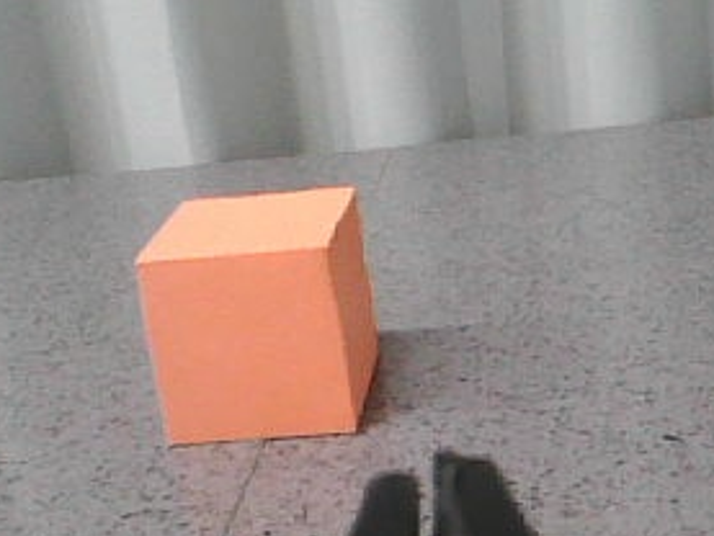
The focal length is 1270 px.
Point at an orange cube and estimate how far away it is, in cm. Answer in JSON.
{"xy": [253, 318], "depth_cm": 38.5}
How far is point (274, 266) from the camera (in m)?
0.380
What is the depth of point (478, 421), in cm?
39.3
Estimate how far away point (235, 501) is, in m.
0.364
